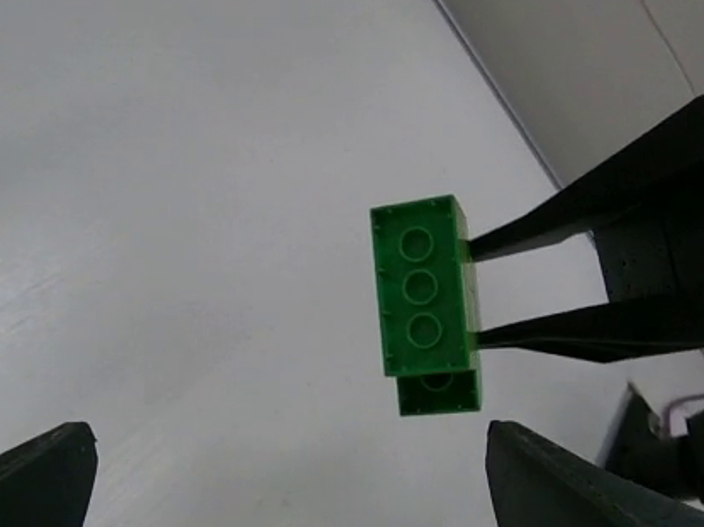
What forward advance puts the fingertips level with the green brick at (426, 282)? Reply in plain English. The forward offset of the green brick at (426, 282) from the gripper's fingertips along the gripper's axis is 9.2cm.
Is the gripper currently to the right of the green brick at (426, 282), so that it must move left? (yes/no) No
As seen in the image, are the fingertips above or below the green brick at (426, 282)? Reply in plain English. The fingertips appear below the green brick at (426, 282) in the image.
